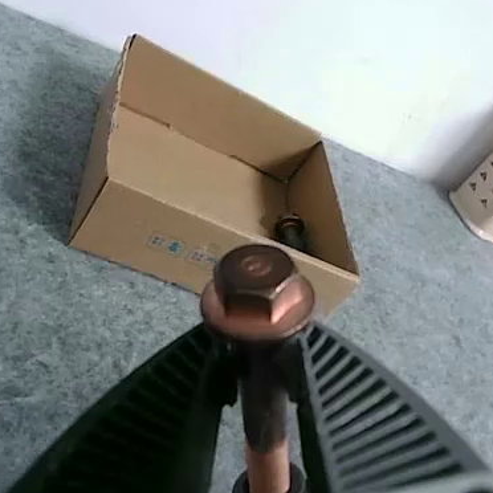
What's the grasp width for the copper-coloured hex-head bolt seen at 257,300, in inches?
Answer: 0.8 in
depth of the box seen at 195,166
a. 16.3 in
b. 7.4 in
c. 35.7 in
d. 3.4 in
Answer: a
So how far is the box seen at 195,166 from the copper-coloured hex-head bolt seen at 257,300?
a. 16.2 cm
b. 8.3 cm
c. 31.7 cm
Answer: c
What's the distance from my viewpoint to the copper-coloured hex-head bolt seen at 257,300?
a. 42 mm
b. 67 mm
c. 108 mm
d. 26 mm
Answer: c
